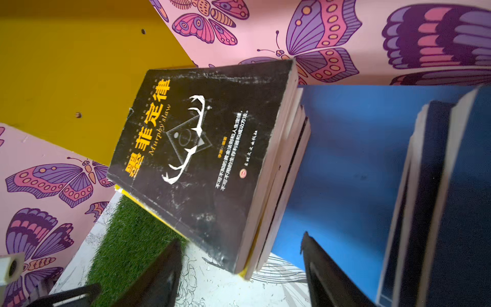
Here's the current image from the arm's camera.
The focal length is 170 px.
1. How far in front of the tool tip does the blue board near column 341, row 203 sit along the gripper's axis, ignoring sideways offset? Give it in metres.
About 0.061 meters
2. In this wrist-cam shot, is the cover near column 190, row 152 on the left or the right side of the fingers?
Left
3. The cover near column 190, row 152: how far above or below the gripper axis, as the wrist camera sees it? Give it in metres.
0.015 meters up
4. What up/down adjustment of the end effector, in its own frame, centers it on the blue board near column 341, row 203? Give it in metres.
0.028 meters down
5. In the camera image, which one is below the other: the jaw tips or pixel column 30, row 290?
Pixel column 30, row 290
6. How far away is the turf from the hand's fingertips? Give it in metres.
About 0.413 meters
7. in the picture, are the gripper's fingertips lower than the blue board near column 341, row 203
Yes
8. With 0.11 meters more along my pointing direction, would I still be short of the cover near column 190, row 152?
No
